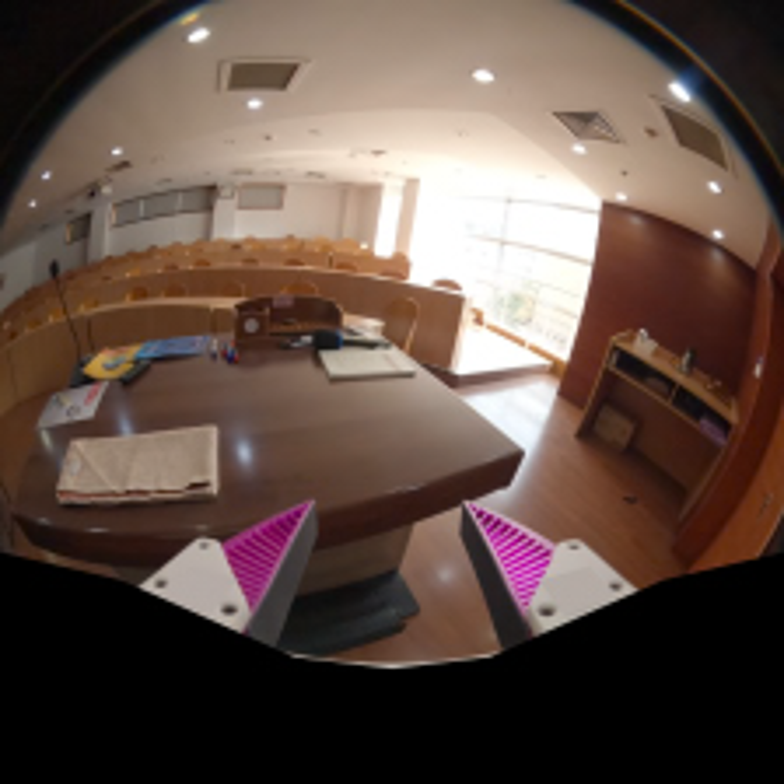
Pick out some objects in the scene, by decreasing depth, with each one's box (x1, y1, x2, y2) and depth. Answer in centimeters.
1. wooden chair: [280, 280, 318, 298], 295.8 cm
2. wooden chair: [217, 280, 245, 298], 264.8 cm
3. cardboard box: [592, 402, 637, 452], 261.3 cm
4. wooden chair: [382, 298, 420, 354], 253.7 cm
5. black microphone: [312, 329, 392, 350], 96.3 cm
6. white notebook: [318, 346, 416, 382], 90.6 cm
7. blue book: [133, 336, 210, 360], 87.7 cm

